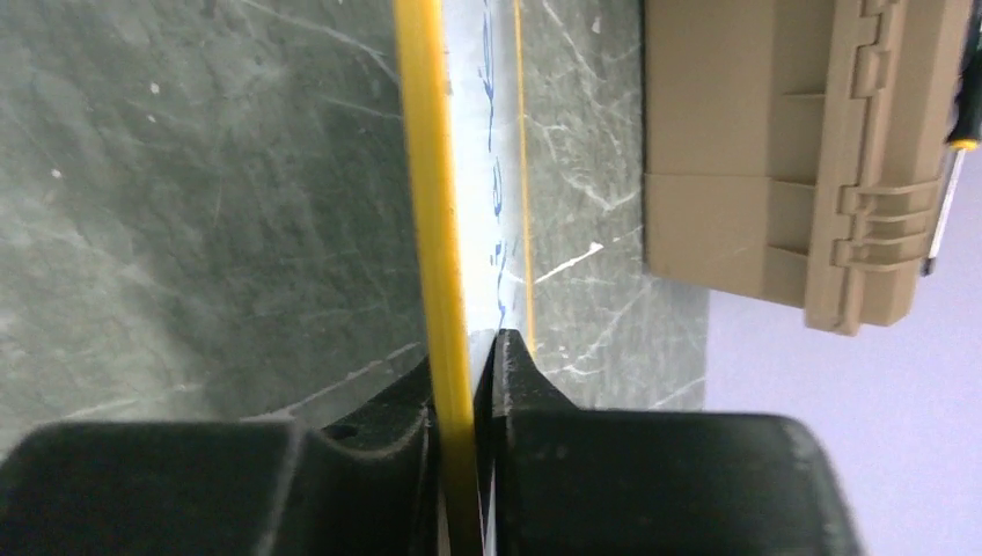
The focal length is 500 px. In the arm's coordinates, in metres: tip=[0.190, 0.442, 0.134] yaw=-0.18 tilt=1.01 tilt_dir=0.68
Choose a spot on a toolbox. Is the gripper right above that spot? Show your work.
Toolbox: at (799, 151)
Spot straight below the gripper: (296, 283)
Gap right in the image ≈ 0.332 m
Gap up in the image ≈ 0.073 m
Image right, in the arm's axes = (cos(yaw), sin(yaw)) = (cos(-0.18), sin(-0.18)) = (0.984, -0.179)
Image up, in the arm's axes = (-sin(yaw), cos(yaw)) = (0.179, 0.984)
Move = gap right × image right + gap up × image up = 0.332 × (0.984, -0.179) + 0.073 × (0.179, 0.984) = (0.340, 0.012) m
Target = tip + move = (0.190, 0.442) + (0.340, 0.012) = (0.530, 0.454) m
Length of the move = √(0.340² + 0.012²) = 0.340 m
Lined up (within 0.02 m)? 0.340 ≥ 0.02, so no
